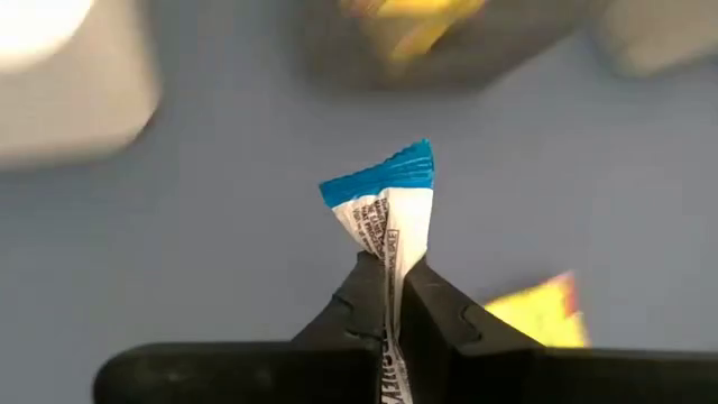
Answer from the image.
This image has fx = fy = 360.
Comparing how far the spot at column 555, row 228 and the spot at column 27, row 175 are from the camera, the nearer is the spot at column 27, row 175.
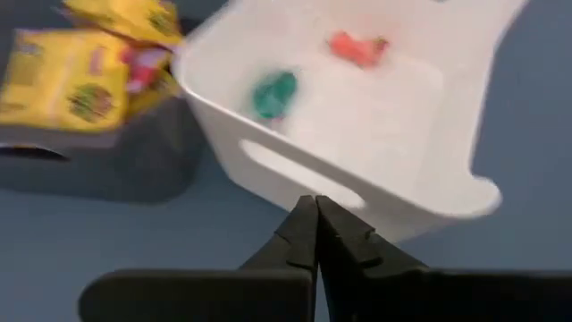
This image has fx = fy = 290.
Comparing how far the spot at column 296, row 52 and the spot at column 78, row 248 are from the camera, the nearer is the spot at column 78, row 248.
